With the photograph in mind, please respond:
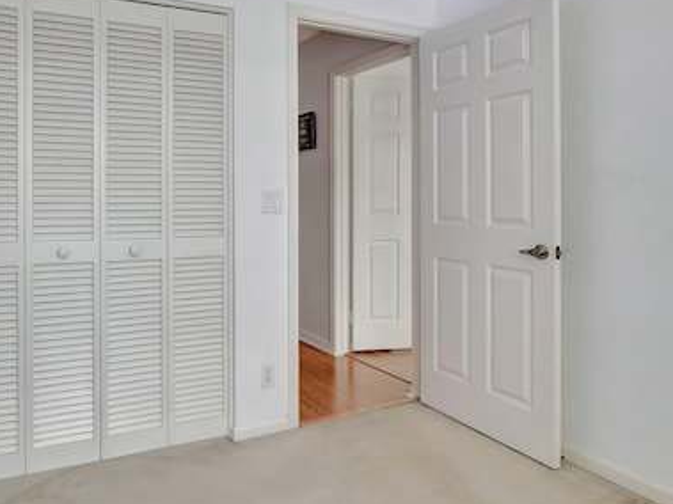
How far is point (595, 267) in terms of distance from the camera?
2450 millimetres

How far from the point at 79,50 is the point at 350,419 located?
2.21 meters

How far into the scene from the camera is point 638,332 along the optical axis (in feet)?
7.62

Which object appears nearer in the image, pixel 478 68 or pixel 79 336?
pixel 79 336

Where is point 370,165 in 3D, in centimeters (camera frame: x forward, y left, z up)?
(411, -24, 65)

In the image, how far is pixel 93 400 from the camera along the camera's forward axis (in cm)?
229

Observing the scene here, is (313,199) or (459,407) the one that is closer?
(459,407)

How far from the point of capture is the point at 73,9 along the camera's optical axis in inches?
82.7

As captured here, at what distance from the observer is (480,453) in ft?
8.56

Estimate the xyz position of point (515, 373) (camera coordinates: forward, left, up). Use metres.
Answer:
(2.62, -0.79, -0.54)

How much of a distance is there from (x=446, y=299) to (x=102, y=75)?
6.60ft

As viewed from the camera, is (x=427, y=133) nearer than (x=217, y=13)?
No

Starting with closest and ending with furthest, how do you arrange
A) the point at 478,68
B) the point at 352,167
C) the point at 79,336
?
the point at 79,336 → the point at 478,68 → the point at 352,167

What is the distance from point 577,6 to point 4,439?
299 cm

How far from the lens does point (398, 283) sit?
427 cm

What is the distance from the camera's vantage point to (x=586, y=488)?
7.71 feet

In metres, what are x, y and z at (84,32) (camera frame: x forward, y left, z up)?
(2.13, 1.06, 0.92)

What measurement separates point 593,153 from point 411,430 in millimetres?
1539

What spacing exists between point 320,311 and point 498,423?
1853 mm

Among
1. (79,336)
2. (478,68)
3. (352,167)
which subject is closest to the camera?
(79,336)

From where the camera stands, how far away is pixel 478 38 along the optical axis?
264 centimetres

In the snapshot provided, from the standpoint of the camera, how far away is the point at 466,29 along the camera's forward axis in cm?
271

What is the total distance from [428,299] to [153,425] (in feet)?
5.12
